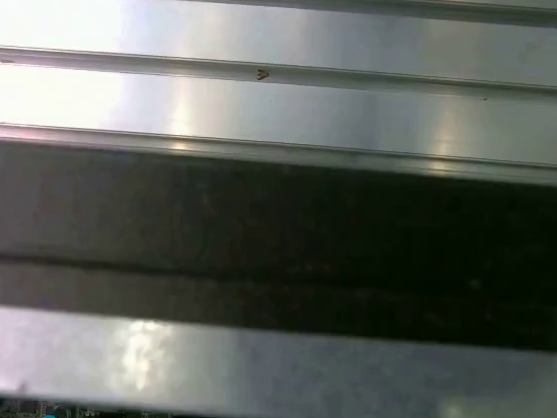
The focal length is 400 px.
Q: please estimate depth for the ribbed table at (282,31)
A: Approx. 20.8 cm
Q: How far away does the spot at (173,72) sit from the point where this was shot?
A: Approx. 21.3 cm
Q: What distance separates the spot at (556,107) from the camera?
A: Approx. 20.8 cm
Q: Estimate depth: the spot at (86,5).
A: Approx. 21.0 cm
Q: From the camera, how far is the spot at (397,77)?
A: Approx. 21.0 cm
